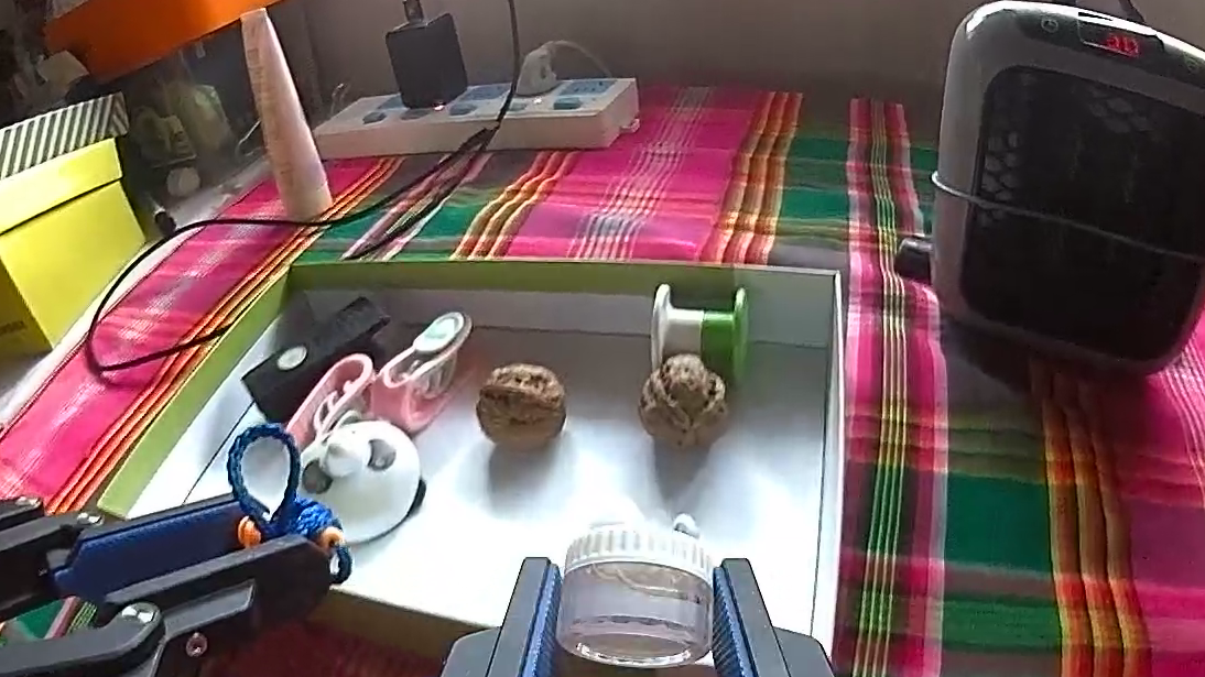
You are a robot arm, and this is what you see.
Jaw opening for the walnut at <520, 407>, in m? 0.030 m
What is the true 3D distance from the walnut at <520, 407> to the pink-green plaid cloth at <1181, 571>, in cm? 22.7 cm
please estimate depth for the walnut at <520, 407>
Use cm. 21.7 cm
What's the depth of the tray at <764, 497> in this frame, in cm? 20.5 cm
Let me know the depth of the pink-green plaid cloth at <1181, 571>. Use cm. 16.0 cm
